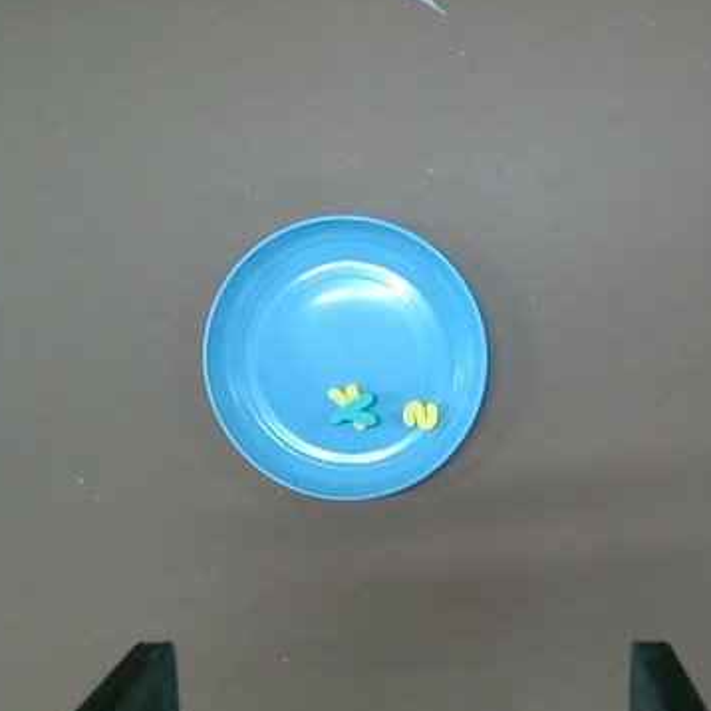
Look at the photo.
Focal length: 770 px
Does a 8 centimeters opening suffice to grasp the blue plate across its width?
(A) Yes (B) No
(B) No

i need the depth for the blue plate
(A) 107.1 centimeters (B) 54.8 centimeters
(B) 54.8 centimeters

